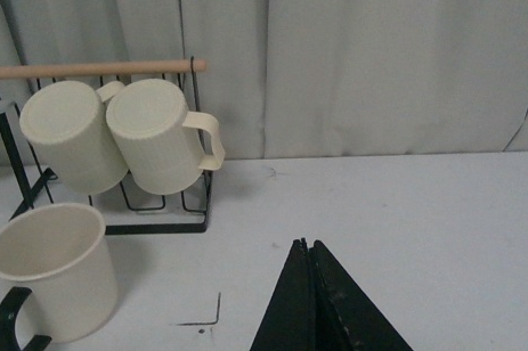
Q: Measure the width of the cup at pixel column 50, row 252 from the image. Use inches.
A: 3.3 inches.
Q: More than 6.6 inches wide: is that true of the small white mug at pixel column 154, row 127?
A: No.
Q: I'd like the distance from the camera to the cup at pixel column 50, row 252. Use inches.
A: 16.8 inches.
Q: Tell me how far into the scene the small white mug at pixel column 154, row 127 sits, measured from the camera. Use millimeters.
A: 411 millimeters.
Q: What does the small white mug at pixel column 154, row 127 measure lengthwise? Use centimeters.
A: 11.7 centimeters.
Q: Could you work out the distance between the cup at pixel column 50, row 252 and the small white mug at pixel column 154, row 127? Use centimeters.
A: 15.6 centimeters.
